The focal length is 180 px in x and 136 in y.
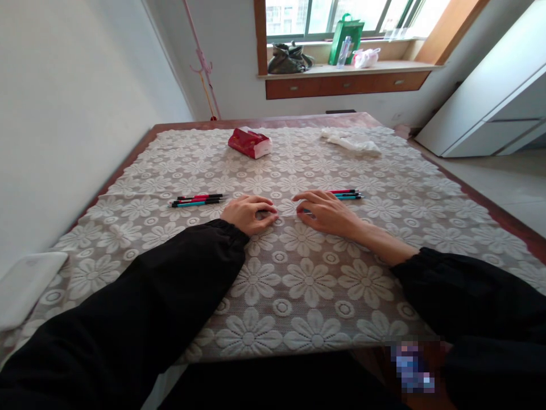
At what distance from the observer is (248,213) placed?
0.334m

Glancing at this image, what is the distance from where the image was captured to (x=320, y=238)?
36.3 centimetres

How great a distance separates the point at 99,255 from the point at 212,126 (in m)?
0.724

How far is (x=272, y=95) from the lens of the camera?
4.975 ft

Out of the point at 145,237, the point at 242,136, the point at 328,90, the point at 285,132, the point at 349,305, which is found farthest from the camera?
the point at 328,90

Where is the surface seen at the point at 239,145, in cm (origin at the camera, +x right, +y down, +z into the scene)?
(-10.7, -24.9, 55.5)

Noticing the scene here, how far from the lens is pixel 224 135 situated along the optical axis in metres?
0.674

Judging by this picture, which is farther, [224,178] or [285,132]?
[285,132]

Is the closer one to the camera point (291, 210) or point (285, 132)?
point (291, 210)

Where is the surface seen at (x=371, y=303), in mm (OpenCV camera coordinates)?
(156, 206, 287)

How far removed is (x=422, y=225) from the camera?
385 mm

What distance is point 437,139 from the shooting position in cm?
164.5

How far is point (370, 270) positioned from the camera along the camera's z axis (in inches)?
12.65

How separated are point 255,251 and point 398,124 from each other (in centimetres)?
238.6

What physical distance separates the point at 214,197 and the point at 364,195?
375 mm

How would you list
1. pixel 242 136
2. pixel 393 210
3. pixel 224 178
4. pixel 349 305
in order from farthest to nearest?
pixel 242 136 → pixel 224 178 → pixel 393 210 → pixel 349 305

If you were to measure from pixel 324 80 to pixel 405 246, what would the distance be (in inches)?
74.23

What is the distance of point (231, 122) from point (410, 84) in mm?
1688

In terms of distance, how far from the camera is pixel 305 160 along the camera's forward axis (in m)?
0.550

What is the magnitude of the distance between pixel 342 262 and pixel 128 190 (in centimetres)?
57.2

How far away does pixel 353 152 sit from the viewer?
58.1 centimetres

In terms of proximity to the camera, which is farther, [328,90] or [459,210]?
[328,90]

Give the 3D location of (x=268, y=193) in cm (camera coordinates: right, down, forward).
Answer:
(-1.2, -3.9, 45.4)
